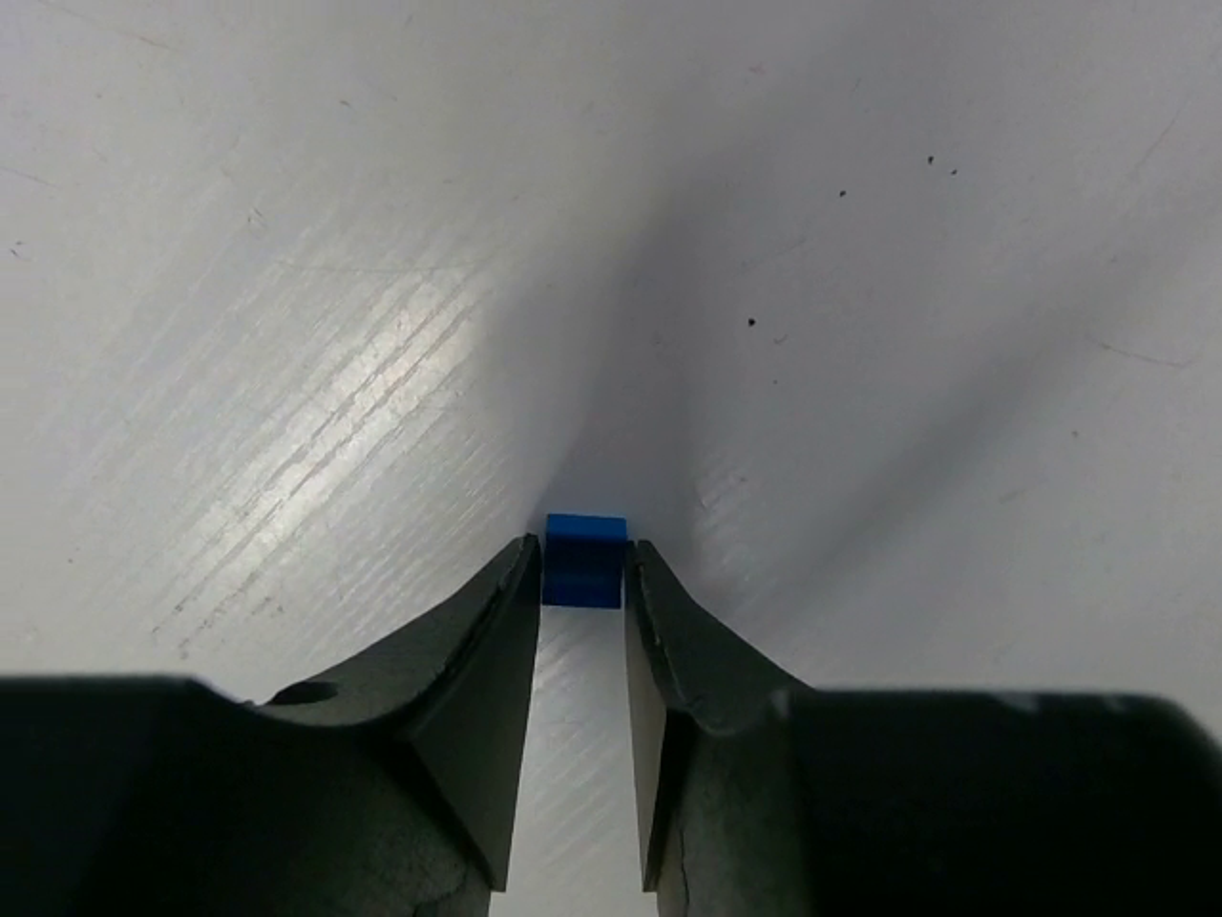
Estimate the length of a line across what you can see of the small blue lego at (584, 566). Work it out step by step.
Real size ≈ 1.8 cm
Endpoints: (582, 606), (587, 516)
Apparent size = √((587 - 582)² + (606 - 516)²) = 90 px
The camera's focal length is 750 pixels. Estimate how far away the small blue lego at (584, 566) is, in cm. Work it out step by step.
Depth = focal length · real size / apparent size = 750 · 1.8 / 90 = 15.0 cm
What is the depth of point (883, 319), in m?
0.14
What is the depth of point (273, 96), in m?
0.12
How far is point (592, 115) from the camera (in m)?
0.13
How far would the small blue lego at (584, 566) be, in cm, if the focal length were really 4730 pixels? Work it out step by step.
Depth = focal length · real size / apparent size = 4730 · 1.8 / 90 = 94.6 cm
